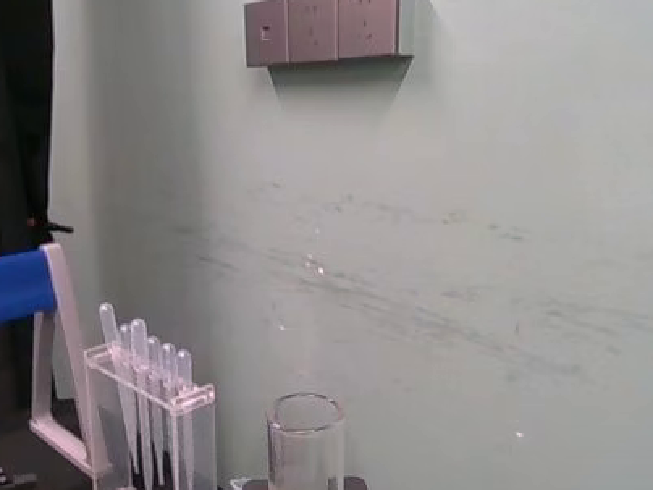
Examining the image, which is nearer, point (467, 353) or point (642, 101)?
point (642, 101)

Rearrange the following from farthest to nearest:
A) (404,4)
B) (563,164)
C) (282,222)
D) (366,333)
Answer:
1. (282,222)
2. (366,333)
3. (404,4)
4. (563,164)

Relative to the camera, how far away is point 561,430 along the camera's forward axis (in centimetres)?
70.7

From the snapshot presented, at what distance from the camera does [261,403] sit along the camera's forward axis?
3.489 feet

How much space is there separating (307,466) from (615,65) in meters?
0.59

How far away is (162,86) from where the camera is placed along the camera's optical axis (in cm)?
111.7

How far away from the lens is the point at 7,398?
95.9 centimetres

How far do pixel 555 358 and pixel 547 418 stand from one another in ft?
0.24

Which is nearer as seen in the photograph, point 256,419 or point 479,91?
point 479,91

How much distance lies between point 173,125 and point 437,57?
54.1 centimetres

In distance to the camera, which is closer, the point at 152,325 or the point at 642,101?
the point at 642,101

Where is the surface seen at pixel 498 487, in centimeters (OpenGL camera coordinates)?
(20.6, -29.3, -77.3)

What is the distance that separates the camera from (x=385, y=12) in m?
0.74

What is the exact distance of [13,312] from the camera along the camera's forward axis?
664mm

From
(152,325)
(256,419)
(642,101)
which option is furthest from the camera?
(152,325)

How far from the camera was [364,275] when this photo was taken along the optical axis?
86.4cm

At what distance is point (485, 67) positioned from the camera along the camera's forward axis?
0.70m

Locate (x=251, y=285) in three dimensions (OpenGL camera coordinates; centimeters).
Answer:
(-12.4, -6.6, -103.2)

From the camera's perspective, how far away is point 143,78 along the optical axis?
1.15 metres

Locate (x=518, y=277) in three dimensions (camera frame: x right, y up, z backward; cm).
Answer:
(20.7, -3.6, -71.6)

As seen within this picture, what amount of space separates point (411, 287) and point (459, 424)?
0.18 metres

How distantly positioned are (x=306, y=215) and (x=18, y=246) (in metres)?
0.46

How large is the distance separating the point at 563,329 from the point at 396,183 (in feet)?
0.85
